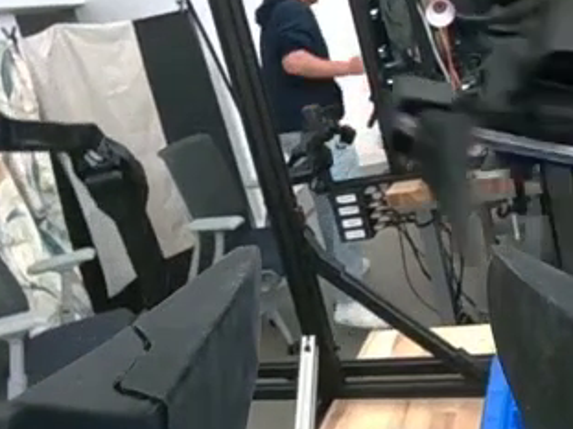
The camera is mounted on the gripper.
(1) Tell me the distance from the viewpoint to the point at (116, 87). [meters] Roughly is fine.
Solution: 3.40m
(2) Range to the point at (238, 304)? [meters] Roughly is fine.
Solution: 0.09m
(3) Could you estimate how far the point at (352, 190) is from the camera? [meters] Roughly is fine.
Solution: 2.02m
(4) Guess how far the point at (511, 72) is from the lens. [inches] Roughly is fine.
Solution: 12in
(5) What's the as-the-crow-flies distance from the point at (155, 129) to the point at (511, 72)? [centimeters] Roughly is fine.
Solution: 336cm
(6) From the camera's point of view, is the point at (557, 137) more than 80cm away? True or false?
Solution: false
